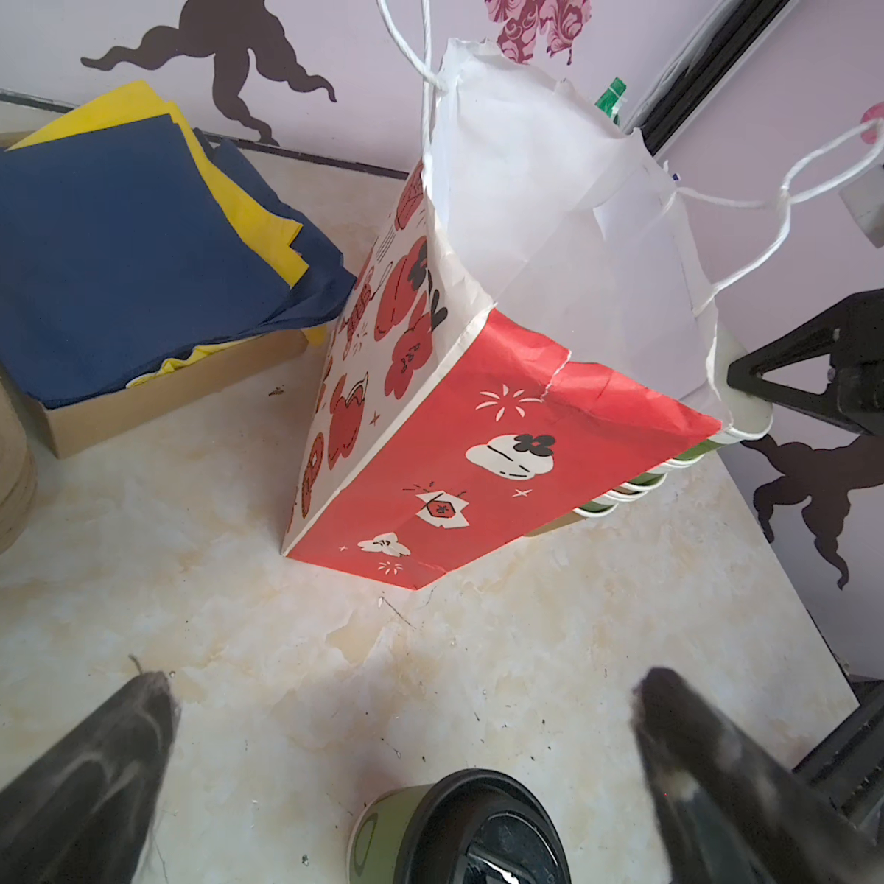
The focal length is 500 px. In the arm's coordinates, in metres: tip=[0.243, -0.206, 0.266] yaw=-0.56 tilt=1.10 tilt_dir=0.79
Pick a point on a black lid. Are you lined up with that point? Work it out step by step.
Black lid: at (482, 836)
Going straight down, the gripper lands at: (221, 756)
Gap right in the picture ~ 0.100 m
Gap up in the picture ~ -0.031 m
Picture right, in the arm's axes = (cos(yaw), sin(yaw)) = (cos(-0.56), sin(-0.56)) = (0.847, -0.531)
Picture up, in the arm's axes = (-sin(yaw), cos(yaw)) = (0.531, 0.847)
Move = gap right * picture right + gap up * picture up = 0.100 * (0.847, -0.531) + (-0.031) * (0.531, 0.847) = (0.068, -0.079) m
Target = tip + move = (0.243, -0.206) + (0.068, -0.079) = (0.311, -0.285) m
Length of the move = sqrt(0.068**2 + (-0.079)**2) = 0.104 m
Lined up (within 0.02 m)? 0.104 >= 0.02, so no
